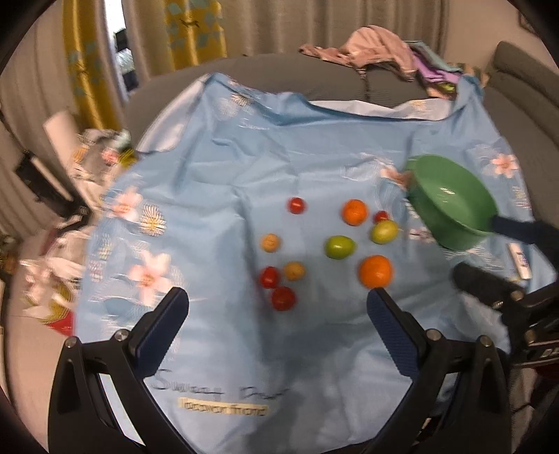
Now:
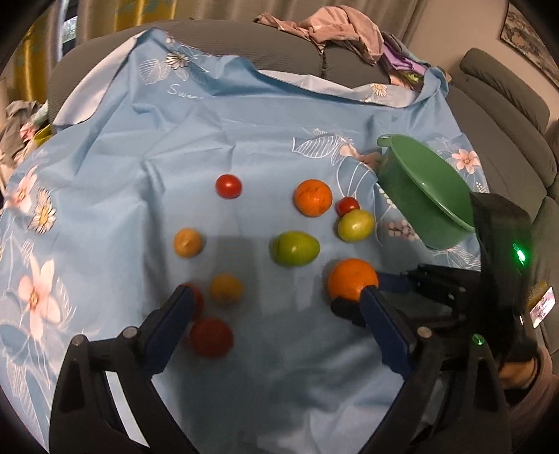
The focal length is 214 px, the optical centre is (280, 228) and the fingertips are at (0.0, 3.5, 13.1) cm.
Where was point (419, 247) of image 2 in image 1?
[434, 247]
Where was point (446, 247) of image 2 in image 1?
[462, 249]
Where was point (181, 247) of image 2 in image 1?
[266, 245]
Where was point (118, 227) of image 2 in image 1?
[221, 234]
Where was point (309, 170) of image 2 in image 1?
[355, 190]
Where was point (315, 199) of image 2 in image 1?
[355, 214]
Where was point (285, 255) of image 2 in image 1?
[331, 251]
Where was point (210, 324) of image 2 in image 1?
[283, 291]
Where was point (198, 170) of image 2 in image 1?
[274, 194]
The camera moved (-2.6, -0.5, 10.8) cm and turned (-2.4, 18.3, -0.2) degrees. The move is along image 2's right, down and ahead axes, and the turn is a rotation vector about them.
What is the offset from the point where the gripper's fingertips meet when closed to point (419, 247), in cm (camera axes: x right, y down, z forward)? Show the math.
Same point in image 1: (434, 247)
Lens distortion: too large to triangulate
Depth by eye: about 20.9 cm
Right of the camera: about 16.0 cm
Down from the camera: about 2.2 cm
From the fingertips = (right, down, depth) - fingertips = (16.0, 2.2, 20.9) - (0.0, 3.5, 13.1) = (16.0, -1.3, 7.8) cm
Between the fingers? no
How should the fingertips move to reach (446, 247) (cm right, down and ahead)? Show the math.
Same point in image 1: (462, 249)
Lens distortion: too large to triangulate
Depth by eye: about 23.7 cm
Right of the camera: about 23.7 cm
Down from the camera: about 2.8 cm
From the fingertips = (right, down, depth) - fingertips = (23.7, 2.8, 23.7) - (0.0, 3.5, 13.1) = (23.7, -0.7, 10.6) cm
Between the fingers? no
